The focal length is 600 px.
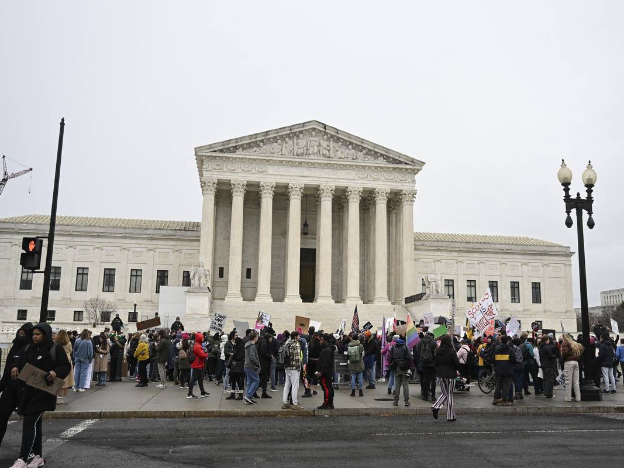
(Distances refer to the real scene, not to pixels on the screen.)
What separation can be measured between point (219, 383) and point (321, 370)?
8.97 m

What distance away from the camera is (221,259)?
51.6 meters

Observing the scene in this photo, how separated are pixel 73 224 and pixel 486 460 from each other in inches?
2104

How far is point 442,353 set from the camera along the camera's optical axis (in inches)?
550

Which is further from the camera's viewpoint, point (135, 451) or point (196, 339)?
point (196, 339)

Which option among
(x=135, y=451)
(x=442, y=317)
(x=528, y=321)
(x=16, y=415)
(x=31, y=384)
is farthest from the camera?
(x=528, y=321)

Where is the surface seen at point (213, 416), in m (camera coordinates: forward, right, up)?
(14.91, -2.44, -4.53)

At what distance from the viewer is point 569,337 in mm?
17199

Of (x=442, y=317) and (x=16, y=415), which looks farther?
(x=442, y=317)

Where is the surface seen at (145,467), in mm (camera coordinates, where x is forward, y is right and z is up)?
(8890, -2456, -3457)

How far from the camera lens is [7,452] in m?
9.89

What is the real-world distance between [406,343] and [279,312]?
28.3 meters

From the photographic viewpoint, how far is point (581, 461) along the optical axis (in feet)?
31.0

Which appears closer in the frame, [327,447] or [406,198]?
[327,447]

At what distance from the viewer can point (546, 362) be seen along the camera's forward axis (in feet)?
58.9

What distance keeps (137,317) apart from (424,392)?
4149cm

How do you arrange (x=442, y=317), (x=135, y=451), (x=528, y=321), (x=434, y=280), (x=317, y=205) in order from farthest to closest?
(x=528, y=321) > (x=317, y=205) > (x=434, y=280) > (x=442, y=317) > (x=135, y=451)

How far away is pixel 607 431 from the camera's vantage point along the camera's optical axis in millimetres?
12493

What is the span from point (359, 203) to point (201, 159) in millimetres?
14191

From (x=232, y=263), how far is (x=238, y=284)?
172 cm

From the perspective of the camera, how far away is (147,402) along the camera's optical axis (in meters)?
16.6

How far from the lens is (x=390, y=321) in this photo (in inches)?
996

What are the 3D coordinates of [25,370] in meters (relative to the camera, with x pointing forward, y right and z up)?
(8.43, -4.00, -1.91)
